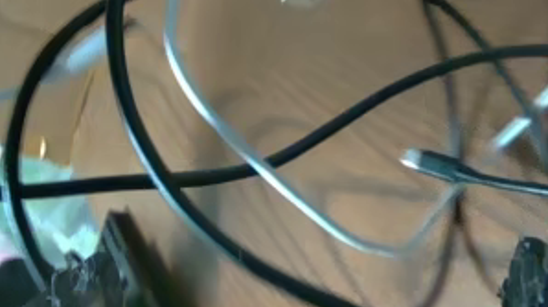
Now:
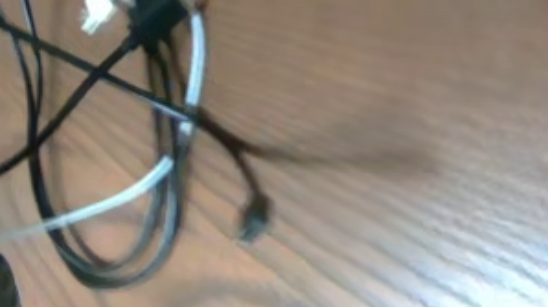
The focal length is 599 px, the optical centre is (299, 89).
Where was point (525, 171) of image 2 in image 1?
out of view
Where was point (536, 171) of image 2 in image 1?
out of view
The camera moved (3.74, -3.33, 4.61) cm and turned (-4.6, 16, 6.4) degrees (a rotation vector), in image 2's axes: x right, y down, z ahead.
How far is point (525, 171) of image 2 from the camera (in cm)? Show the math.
In image 1: out of view, so can't triangulate
Estimated depth ≈ 17.1 cm
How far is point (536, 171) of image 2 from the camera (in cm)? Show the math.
In image 1: out of view, so can't triangulate
Estimated depth ≈ 16.9 cm
